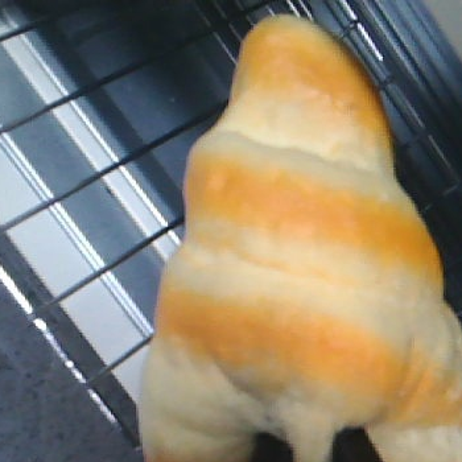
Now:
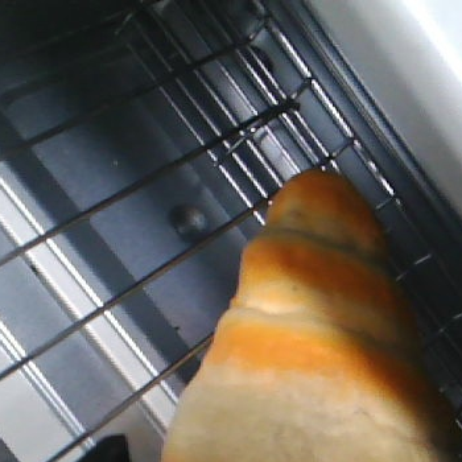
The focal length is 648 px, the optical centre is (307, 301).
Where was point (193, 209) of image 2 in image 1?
hidden
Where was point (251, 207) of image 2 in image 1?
hidden
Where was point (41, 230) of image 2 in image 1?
[115, 158]
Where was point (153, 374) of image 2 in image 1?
hidden
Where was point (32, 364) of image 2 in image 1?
[109, 274]
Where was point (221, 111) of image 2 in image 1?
hidden
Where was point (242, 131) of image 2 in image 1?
hidden
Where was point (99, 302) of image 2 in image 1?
[164, 223]
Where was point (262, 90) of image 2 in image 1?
hidden
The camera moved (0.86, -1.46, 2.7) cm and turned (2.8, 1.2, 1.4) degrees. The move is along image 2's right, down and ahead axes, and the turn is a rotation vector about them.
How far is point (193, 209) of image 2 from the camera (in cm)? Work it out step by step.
Same point in image 1: hidden, so can't triangulate
Estimated depth ≈ 23.6 cm
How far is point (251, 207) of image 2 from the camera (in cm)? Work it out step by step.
Same point in image 1: hidden, so can't triangulate
Estimated depth ≈ 24.7 cm
